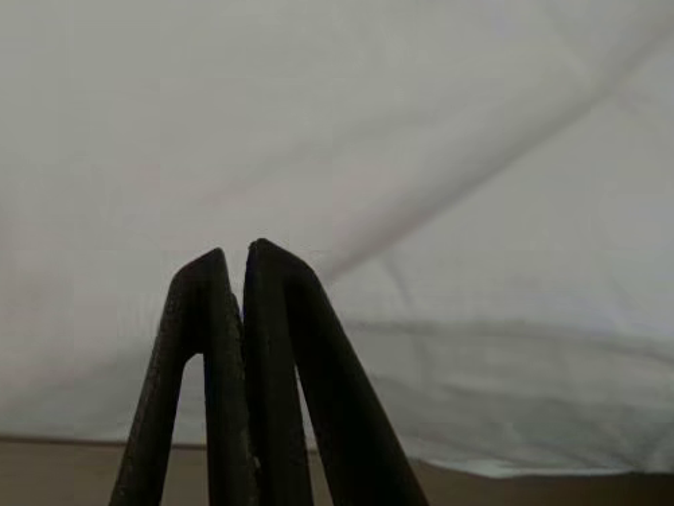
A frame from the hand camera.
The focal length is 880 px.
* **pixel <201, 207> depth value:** 13 inches
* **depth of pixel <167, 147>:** 13 inches
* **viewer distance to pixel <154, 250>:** 13 inches
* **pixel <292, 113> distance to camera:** 14 inches
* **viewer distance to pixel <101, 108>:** 13 inches
